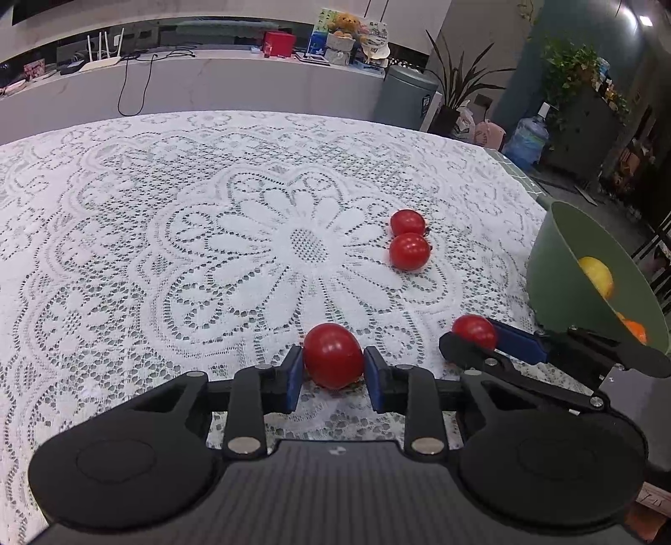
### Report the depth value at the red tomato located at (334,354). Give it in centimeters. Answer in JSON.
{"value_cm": 15}

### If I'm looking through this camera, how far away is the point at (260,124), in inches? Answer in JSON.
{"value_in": 15}

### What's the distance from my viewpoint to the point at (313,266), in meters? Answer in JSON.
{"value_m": 0.23}

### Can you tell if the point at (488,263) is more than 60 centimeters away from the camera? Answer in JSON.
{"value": false}

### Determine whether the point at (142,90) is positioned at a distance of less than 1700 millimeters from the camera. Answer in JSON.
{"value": true}

